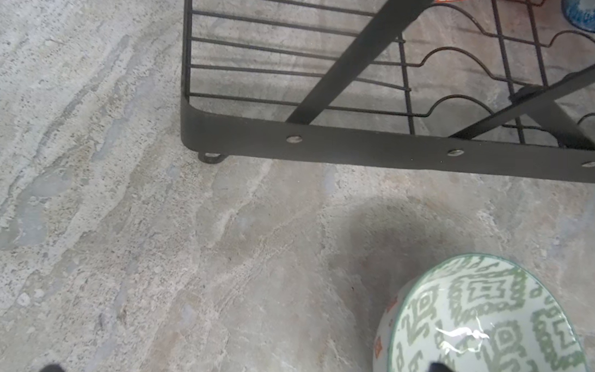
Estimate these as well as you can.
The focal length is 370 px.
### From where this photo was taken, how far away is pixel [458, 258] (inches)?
Roughly 8 in.

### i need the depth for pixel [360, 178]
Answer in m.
About 0.26 m.

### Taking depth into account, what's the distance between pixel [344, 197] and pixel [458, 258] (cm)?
Looks like 8 cm.

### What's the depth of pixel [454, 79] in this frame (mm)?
That's 306 mm.

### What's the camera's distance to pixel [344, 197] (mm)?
Estimated at 253 mm.

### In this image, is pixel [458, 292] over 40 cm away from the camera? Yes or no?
no

